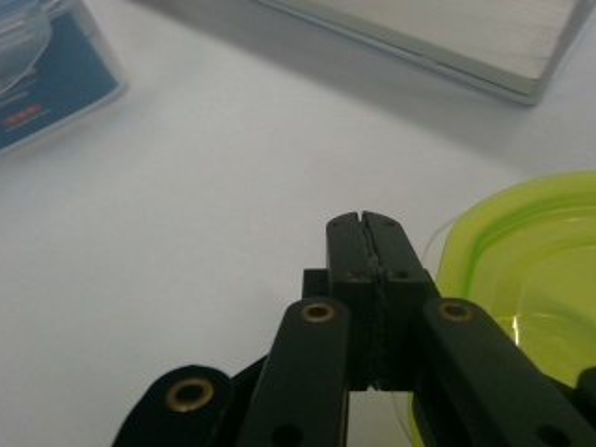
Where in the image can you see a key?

Key not found

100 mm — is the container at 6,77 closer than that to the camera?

No

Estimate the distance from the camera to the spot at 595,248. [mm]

142 mm

